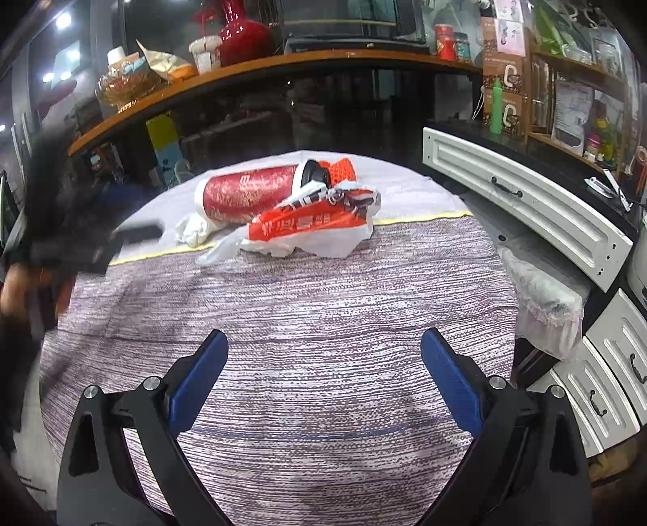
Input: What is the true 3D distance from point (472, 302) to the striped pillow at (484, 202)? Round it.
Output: I don't see the striped pillow anywhere in the frame.
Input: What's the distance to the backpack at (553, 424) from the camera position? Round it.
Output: I don't see a backpack.
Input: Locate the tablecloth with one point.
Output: (323, 323)
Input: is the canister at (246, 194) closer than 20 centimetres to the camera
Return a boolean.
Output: False
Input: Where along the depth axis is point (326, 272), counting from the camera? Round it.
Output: Point (326, 272) sits about 26 centimetres away.
